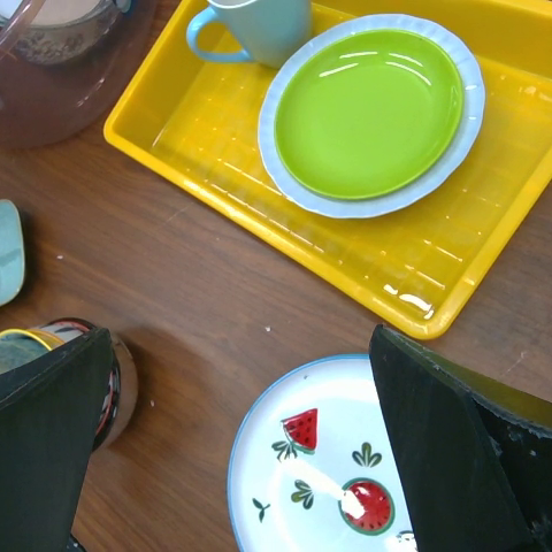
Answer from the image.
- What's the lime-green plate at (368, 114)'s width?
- 148 mm
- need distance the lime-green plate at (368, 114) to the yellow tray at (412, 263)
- 130 mm
